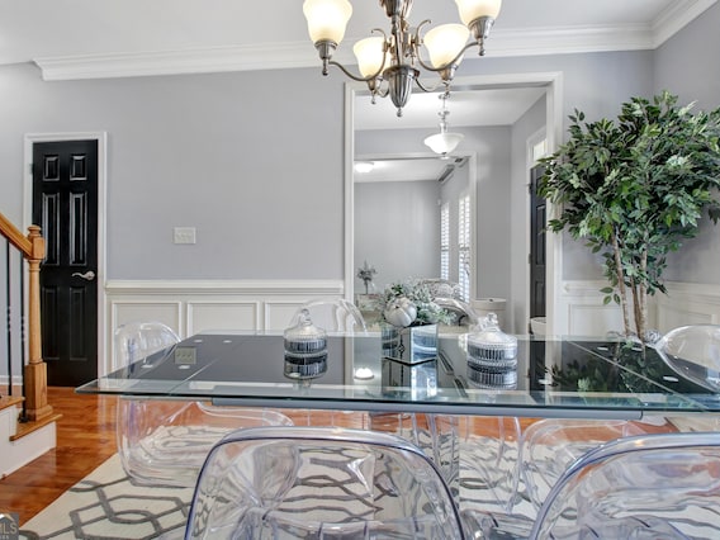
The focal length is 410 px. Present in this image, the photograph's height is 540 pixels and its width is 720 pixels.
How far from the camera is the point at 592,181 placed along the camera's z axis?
2.75m

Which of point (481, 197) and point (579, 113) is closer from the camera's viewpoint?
point (579, 113)

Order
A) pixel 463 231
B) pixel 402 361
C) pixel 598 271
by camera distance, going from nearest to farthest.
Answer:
1. pixel 402 361
2. pixel 598 271
3. pixel 463 231

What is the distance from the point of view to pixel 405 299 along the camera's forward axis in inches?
59.3

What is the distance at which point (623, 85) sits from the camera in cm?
307

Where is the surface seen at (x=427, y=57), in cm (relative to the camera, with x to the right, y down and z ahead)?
(52, -164, 320)

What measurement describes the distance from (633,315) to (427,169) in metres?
5.21

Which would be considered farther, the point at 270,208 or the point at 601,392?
the point at 270,208

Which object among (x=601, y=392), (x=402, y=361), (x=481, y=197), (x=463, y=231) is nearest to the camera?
(x=601, y=392)

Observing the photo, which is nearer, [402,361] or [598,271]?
[402,361]

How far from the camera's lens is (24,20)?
2.74m

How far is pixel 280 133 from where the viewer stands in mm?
3219

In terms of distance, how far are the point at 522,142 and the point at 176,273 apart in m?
3.98

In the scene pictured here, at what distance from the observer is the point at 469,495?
1.90 m

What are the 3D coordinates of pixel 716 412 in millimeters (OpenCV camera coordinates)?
(923, 370, 1102)

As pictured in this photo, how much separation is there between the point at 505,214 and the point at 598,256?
2.21m

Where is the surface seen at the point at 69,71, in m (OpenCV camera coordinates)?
(-2.40, -1.63, 3.28)

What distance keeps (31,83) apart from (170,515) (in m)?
3.65

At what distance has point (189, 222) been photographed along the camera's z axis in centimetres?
327

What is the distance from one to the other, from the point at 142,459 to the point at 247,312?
189 cm

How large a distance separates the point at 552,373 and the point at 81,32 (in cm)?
367

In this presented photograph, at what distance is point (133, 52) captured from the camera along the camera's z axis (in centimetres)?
316

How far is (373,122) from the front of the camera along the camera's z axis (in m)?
4.95
